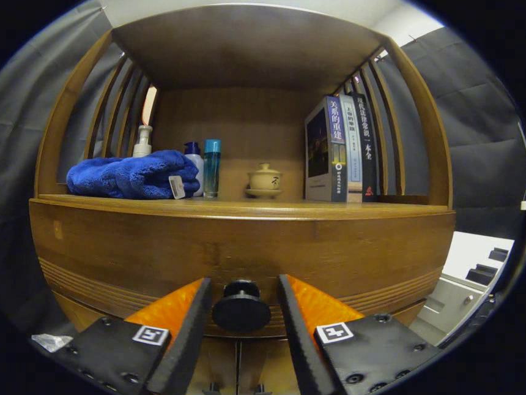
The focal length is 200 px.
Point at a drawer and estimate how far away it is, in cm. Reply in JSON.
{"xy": [241, 253], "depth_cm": 14.7}
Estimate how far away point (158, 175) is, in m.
0.230
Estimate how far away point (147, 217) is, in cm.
14.7
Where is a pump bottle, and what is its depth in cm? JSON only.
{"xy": [193, 169], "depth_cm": 32.6}
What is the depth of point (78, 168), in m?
0.210
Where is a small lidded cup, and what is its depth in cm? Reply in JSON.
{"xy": [265, 179], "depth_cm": 42.9}
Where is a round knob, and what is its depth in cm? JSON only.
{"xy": [241, 305], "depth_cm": 10.7}
